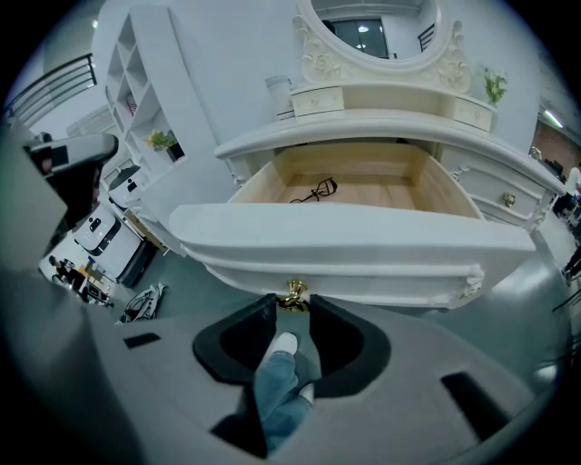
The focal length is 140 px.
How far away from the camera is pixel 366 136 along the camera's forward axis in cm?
17.7

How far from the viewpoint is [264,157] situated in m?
0.309

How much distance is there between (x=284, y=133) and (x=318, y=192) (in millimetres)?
136

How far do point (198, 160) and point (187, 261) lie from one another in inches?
36.44

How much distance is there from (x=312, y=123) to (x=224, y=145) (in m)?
0.219

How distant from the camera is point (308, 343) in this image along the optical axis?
53.6 cm

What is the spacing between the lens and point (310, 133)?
193mm

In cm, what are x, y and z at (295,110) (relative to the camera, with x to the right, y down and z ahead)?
(1.2, -42.2, 40.2)

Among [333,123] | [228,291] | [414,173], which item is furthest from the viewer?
[228,291]

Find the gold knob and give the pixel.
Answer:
(292, 291)

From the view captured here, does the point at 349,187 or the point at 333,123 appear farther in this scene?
the point at 349,187

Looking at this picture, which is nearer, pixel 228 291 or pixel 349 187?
pixel 349 187

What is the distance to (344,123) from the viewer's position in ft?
0.555

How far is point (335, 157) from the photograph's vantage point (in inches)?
11.21

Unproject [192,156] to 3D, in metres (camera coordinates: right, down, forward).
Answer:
(-0.575, -0.407, 0.628)

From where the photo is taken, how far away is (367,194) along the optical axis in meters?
0.250

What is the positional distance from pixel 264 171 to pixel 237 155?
0.384ft

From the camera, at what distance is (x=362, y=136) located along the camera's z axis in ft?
0.584
